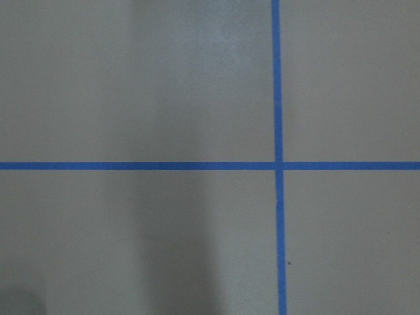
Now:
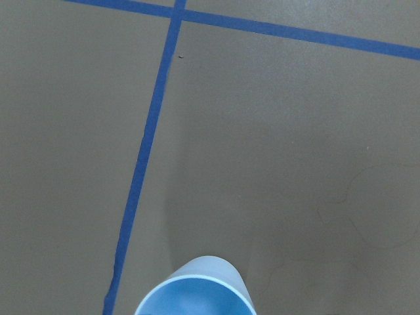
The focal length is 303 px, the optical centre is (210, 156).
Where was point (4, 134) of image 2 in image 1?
out of view
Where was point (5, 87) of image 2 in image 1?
out of view
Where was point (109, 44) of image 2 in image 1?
out of view
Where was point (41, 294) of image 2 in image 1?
out of view
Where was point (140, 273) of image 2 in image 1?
out of view
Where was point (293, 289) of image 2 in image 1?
out of view
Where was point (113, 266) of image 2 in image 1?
out of view
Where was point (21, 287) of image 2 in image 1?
out of view
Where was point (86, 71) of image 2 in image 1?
out of view
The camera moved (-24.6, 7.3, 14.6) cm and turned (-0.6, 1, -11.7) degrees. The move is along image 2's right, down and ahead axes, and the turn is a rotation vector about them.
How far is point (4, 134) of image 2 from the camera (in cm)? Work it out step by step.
Match in image 1: out of view, so can't triangulate
Depth ≈ 27.9 cm
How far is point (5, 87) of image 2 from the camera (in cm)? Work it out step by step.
Match in image 1: out of view, so can't triangulate
Depth ≈ 28.1 cm
